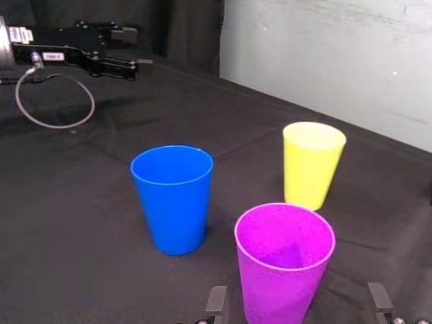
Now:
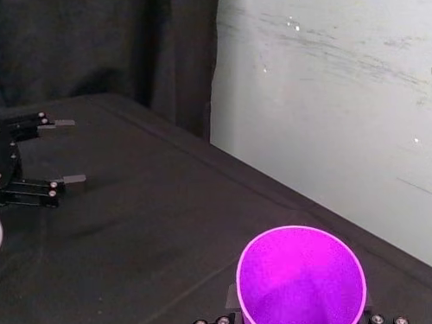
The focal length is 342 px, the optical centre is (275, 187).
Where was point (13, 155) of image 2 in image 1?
[102, 43]
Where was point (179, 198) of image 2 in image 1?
[208, 107]
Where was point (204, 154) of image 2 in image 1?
[221, 84]
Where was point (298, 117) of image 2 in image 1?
[295, 67]
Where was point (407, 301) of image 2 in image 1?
[387, 157]
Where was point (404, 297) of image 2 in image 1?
[385, 155]
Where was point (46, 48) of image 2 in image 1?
[80, 6]
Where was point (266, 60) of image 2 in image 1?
[266, 18]
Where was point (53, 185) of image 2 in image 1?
[132, 62]
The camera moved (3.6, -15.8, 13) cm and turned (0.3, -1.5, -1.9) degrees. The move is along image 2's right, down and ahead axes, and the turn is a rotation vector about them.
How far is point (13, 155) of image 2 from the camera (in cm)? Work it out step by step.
Match in image 1: (102, 43)
Lens distortion: small
Without the rotation = (102, 43) rotated by (-0.3, 1.5, 1.9) degrees = (118, 41)
Shift in y = 41 - 155 = -114 px
Pixels from centre = 41 - 187 = -146 px
Depth = (focal length * move down - pixels from centre * move ahead) / shift = (342 * (-15.8) - (-146) * 13) / (-114) = (-5403.6 - (-1898)) / (-114) = -3505.6 / (-114) = 30.8 cm
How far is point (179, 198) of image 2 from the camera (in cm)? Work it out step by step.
Match in image 1: (208, 107)
Lens distortion: small
Without the rotation = (208, 107) rotated by (-0.3, 1.5, 1.9) degrees = (220, 107)
Shift in y = 107 - 198 = -91 px
Pixels from centre = 107 - 187 = -80 px
Depth = (focal length * move down - pixels from centre * move ahead) / shift = (342 * (-15.8) - (-80) * 13) / (-91) = (-5403.6 - (-1040)) / (-91) = -4363.6 / (-91) = 48.0 cm
